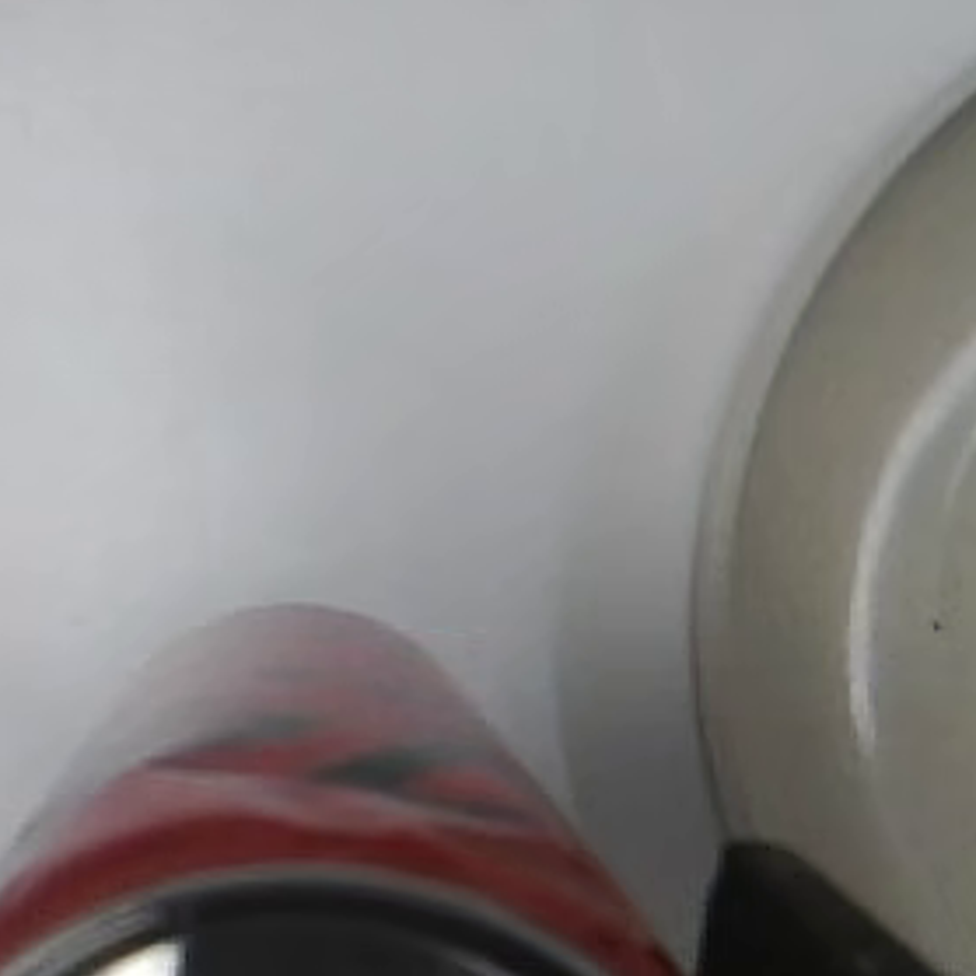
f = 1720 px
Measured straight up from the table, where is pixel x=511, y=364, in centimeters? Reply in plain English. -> Its height is 0.0 centimetres.
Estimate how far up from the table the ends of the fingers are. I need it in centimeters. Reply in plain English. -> I'd estimate 14.9 centimetres.
